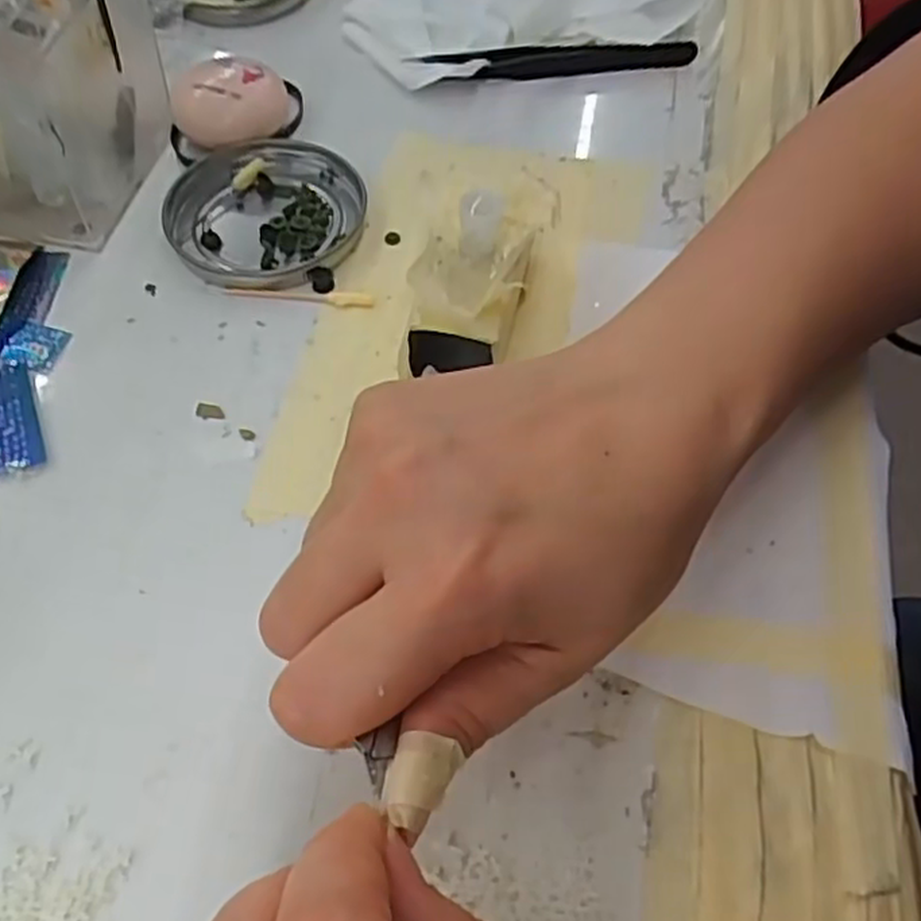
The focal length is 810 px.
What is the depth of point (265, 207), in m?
0.32
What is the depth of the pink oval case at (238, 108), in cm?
34.5
